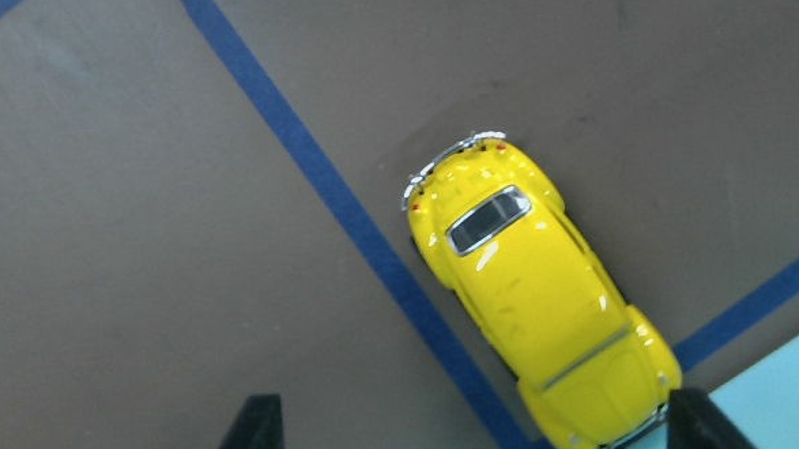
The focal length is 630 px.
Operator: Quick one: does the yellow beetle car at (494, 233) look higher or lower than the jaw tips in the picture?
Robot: higher
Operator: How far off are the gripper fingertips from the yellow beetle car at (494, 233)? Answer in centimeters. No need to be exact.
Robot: 5
